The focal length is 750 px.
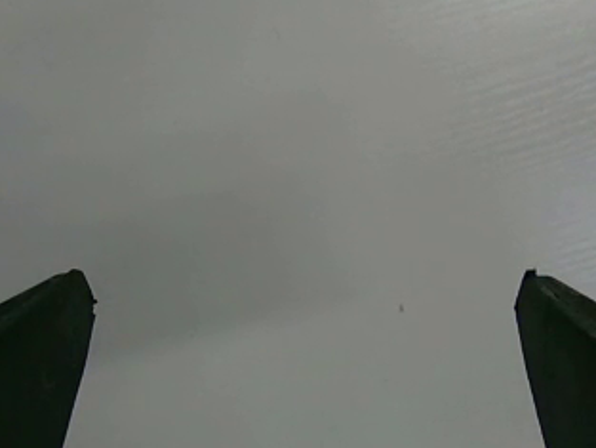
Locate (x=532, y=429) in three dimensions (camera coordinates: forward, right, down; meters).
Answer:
(0.364, 0.115, 0.101)

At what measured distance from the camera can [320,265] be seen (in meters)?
0.34

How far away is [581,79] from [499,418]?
0.17 metres

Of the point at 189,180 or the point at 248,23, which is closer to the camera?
the point at 248,23

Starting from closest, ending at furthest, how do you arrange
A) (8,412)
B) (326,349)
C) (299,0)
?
(8,412)
(299,0)
(326,349)

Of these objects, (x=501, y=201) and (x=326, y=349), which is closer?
(x=501, y=201)

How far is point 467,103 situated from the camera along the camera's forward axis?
319 mm

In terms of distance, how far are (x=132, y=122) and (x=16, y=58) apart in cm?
5.5

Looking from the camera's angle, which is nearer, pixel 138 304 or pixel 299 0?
pixel 299 0

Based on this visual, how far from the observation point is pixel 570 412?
0.12 metres

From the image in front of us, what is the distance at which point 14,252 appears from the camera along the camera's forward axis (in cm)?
34.5

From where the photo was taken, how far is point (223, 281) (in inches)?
13.62

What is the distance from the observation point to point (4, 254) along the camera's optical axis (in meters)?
0.35

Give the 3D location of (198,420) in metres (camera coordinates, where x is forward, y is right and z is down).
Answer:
(0.368, -0.048, 0.095)

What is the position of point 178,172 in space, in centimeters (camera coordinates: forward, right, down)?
(33.2, -5.3, -2.3)

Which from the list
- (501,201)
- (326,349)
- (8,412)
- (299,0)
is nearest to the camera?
(8,412)

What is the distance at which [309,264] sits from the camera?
0.34 m

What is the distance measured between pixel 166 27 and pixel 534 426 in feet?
0.83

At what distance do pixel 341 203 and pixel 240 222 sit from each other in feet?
0.15

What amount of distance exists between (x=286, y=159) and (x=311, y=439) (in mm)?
140

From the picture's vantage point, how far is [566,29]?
0.31 metres

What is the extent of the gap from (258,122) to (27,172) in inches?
4.12

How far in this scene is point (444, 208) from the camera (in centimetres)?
33.3
